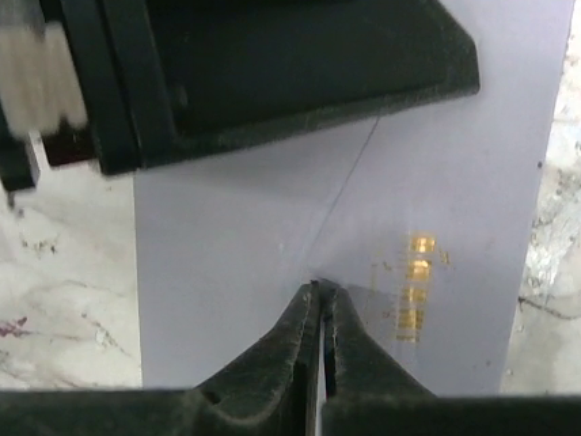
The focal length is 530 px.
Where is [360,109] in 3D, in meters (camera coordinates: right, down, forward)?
(0.013, -0.021, 0.101)

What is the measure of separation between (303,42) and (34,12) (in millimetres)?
45

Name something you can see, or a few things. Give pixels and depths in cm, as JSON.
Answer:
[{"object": "envelope", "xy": [467, 162], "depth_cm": 13.2}]

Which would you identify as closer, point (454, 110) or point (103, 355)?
point (454, 110)

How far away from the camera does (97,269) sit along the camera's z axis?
171 millimetres

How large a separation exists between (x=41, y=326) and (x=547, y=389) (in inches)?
6.31

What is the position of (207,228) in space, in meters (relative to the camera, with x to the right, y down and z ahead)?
(-0.024, 0.003, 0.157)

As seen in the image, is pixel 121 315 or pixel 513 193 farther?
pixel 121 315

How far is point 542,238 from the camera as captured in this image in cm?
13.2

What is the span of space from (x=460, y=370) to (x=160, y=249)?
0.10 meters

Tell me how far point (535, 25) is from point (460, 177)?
0.04 m

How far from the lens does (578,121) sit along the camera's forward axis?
12.3cm

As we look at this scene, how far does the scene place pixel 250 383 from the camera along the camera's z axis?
0.281ft

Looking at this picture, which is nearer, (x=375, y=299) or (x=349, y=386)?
(x=349, y=386)

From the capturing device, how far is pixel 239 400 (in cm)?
7.7

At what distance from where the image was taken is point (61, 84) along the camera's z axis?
2.70 inches

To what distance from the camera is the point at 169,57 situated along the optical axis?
0.09 m

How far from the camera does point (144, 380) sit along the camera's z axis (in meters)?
0.18
